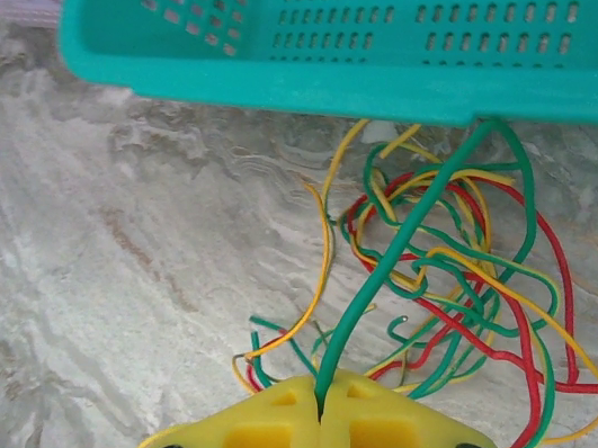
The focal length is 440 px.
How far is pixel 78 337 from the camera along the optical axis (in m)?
0.343

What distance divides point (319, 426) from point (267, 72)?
0.383 feet

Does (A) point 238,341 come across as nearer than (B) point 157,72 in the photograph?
No

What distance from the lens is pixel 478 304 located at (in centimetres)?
19.8

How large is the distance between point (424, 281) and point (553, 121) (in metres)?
0.121

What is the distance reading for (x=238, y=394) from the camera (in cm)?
26.6

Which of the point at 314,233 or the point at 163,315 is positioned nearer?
the point at 314,233

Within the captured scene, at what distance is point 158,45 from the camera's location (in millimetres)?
240

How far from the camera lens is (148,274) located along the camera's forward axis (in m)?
0.314

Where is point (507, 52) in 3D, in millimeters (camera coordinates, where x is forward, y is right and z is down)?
(209, 101, -83)

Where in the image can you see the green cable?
[403, 243]

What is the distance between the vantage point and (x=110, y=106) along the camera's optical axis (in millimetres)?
357

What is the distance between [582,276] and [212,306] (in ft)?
0.678

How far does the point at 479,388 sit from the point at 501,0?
18.9cm

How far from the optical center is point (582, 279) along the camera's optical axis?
0.611 ft

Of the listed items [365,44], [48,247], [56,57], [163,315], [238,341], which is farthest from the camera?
[56,57]

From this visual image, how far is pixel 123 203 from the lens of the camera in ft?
1.103

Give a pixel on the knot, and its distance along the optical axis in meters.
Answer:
(448, 287), 0.213 meters

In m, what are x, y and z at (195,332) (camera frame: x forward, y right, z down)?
(0.288, -0.067, 0.071)
